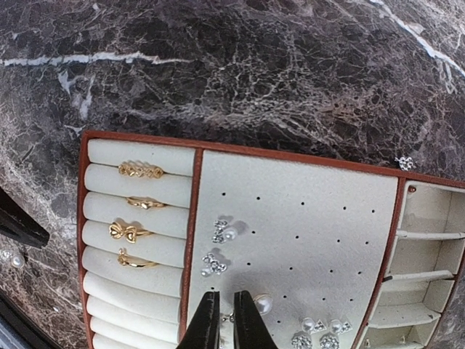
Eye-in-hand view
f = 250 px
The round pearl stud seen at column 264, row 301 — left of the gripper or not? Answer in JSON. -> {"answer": false}
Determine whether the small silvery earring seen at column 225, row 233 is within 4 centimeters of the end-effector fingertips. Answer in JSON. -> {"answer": true}
